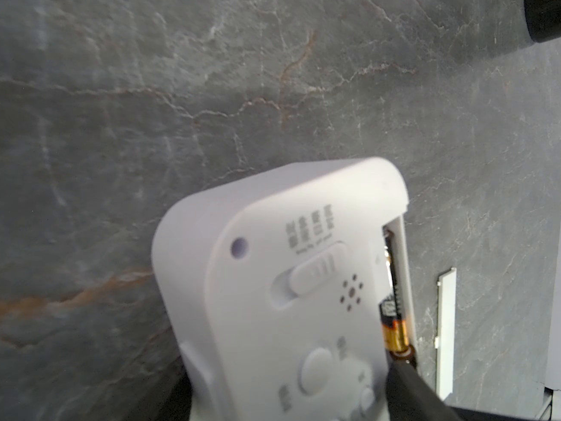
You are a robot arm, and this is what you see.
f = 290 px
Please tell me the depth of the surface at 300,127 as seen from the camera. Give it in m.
0.128 meters
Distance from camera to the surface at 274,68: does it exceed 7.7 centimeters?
yes
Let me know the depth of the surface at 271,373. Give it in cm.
6.2 centimeters
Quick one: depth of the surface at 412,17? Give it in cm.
17.6 centimeters
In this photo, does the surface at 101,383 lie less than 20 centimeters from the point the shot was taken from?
yes
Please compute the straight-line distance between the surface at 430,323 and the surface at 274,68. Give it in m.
0.196 meters
